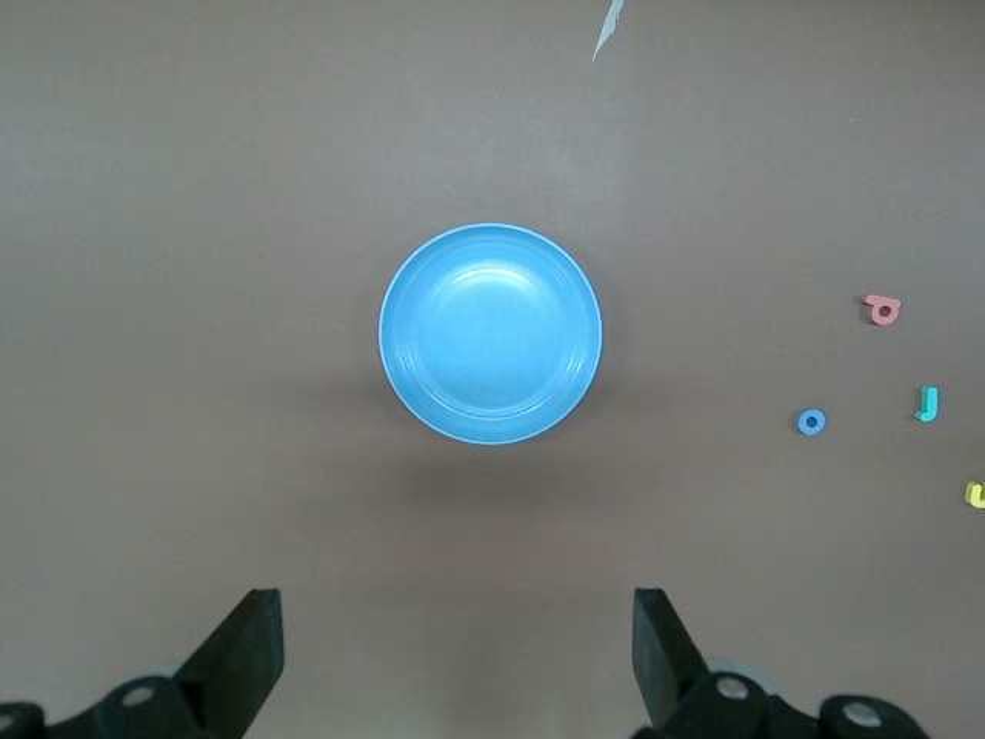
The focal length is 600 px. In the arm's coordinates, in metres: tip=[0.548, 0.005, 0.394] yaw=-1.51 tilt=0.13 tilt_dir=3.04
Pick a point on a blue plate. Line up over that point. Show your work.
Blue plate: at (490, 319)
Spot straight below the gripper: (494, 350)
Offset right in the picture ≈ -0.003 m
Offset up in the picture ≈ 0.028 m
Picture right, in the arm's axes = (cos(yaw), sin(yaw)) = (cos(-1.51), sin(-1.51)) = (0.061, -0.998)
Picture up, in the arm's axes = (-sin(yaw), cos(yaw)) = (0.998, 0.061)
Move = offset right * picture right + offset up * picture up = -0.003 * (0.061, -0.998) + 0.028 * (0.998, 0.061) = (0.028, 0.005) m
Target = tip + move = (0.548, 0.005) + (0.028, 0.005) = (0.576, 0.010) m
Length of the move = sqrt(0.028^2 + 0.005^2) = 0.028 m
Lined up before the move (within 0.02 m)? 0.028 >= 0.02, so no
